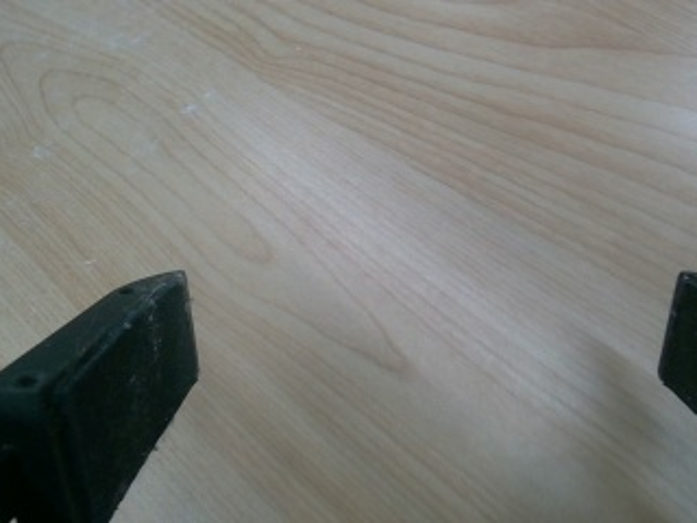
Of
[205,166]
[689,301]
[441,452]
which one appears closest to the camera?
[689,301]

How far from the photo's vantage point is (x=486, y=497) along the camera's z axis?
9.6 cm

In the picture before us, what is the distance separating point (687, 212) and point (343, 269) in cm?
9.1

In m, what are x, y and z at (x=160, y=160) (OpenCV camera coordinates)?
(-0.060, -0.032, 0.156)

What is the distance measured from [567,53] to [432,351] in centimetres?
10.7

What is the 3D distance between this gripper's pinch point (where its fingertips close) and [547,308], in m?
0.030

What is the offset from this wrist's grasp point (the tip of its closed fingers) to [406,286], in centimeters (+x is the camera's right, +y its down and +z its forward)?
(-0.4, 0.0, 1.0)

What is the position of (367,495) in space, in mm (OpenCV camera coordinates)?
(4, 50, 101)

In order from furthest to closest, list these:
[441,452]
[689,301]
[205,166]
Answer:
[205,166], [441,452], [689,301]

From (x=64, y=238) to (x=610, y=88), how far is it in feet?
0.561

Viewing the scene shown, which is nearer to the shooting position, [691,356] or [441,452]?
[691,356]

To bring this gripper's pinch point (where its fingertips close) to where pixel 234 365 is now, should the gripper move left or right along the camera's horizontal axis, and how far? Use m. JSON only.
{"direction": "left", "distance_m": 0.047}

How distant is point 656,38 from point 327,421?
0.153 metres

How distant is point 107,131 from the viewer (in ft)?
0.546

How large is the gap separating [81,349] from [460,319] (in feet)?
0.261

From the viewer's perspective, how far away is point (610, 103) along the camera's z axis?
134 millimetres

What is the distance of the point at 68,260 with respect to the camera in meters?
0.145

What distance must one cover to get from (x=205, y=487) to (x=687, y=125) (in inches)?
6.19

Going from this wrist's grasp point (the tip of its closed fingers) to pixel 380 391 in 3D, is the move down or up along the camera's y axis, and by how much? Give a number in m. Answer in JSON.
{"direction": "down", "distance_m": 0.024}

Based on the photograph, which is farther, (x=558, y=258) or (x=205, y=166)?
(x=205, y=166)

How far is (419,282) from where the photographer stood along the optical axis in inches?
4.76

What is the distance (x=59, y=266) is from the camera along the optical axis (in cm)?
14.4

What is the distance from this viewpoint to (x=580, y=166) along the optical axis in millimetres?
127

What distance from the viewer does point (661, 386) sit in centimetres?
9.9

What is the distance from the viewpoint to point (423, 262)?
123mm

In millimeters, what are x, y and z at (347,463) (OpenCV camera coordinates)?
(0, 45, 105)
